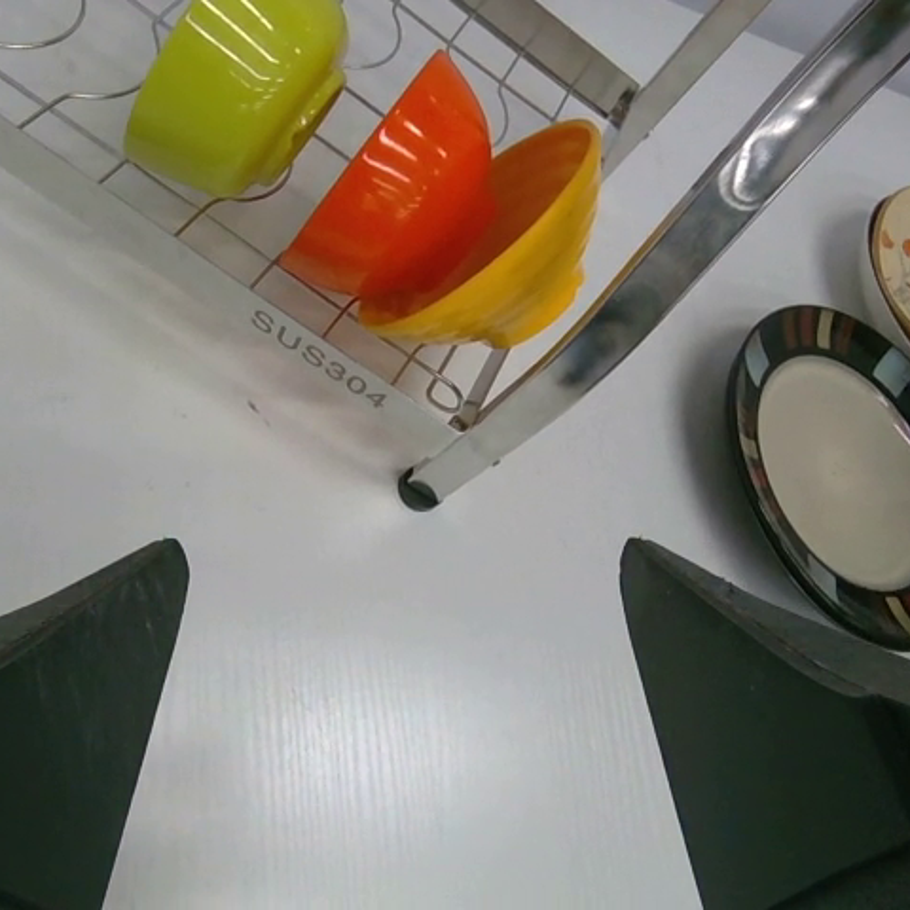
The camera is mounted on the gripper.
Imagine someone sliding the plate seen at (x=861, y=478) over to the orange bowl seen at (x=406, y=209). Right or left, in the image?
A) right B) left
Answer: B
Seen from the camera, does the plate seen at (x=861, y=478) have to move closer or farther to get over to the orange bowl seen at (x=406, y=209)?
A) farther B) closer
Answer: B
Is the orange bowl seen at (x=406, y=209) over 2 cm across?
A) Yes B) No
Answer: A
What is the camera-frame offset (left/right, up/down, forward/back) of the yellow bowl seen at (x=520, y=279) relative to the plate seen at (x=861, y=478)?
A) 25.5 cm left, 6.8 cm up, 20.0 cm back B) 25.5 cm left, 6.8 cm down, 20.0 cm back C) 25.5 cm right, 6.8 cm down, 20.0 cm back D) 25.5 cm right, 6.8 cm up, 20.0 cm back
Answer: A
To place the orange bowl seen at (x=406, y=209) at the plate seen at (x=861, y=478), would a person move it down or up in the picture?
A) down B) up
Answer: A
